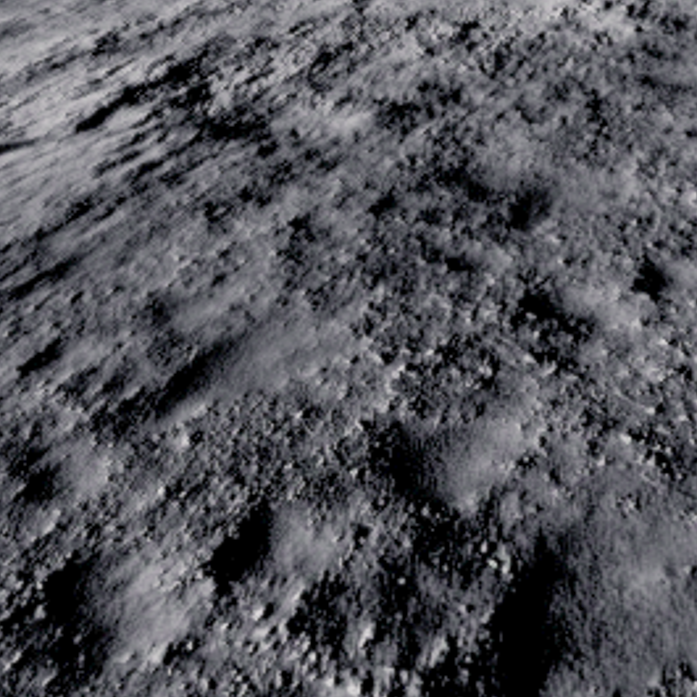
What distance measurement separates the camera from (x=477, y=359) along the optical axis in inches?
267

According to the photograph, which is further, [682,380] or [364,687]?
[682,380]

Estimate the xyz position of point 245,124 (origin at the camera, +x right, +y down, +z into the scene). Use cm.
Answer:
(-188, -428, 1600)

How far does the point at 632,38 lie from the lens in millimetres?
14543

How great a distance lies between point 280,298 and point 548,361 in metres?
3.19

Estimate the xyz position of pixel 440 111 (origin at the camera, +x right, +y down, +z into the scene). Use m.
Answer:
(1.55, -3.97, 13.61)

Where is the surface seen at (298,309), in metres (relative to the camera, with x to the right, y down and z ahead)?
(-0.44, -0.42, 8.37)

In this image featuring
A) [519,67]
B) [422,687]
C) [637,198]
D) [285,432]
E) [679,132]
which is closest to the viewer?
[422,687]

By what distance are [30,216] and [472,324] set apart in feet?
28.6

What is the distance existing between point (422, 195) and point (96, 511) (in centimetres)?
575

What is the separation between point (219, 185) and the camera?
42.0 ft

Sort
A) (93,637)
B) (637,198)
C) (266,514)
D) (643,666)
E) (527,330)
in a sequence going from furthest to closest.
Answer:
(637,198) → (527,330) → (266,514) → (93,637) → (643,666)

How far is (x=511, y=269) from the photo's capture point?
8.07 metres

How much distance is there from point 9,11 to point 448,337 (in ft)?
172

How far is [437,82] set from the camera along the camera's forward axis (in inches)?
601

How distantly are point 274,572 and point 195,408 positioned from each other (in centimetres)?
221

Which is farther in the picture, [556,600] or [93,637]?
[93,637]

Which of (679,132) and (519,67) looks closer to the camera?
(679,132)

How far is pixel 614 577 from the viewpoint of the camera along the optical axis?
450cm

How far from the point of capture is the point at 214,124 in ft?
54.3

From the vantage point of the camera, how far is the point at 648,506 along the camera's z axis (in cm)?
487

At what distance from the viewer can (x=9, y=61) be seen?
1271 inches

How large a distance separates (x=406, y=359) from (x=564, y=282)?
67.9 inches
